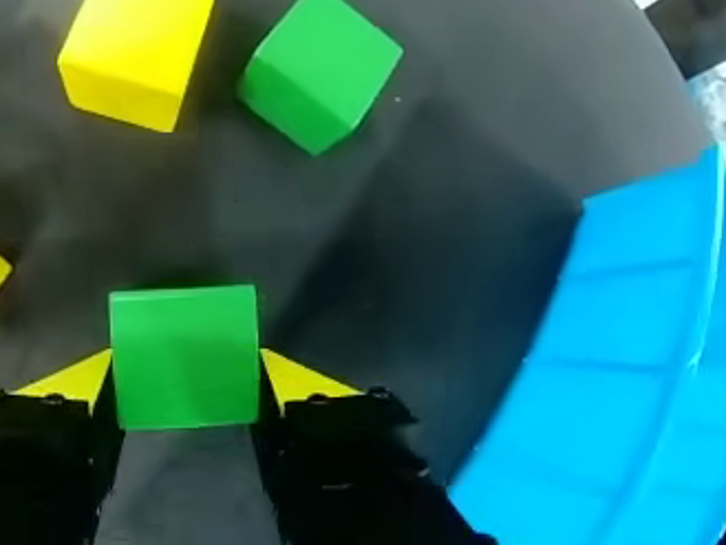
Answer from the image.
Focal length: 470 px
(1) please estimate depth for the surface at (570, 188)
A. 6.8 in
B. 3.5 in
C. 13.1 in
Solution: A
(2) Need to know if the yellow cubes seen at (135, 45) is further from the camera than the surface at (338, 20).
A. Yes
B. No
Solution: B
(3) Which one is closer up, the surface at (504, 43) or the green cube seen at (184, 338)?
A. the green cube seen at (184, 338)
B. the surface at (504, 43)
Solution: A
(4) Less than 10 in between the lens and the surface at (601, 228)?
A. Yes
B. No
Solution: A
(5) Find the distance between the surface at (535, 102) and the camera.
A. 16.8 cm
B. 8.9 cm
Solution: A
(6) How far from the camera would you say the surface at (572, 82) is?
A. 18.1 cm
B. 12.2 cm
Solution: A
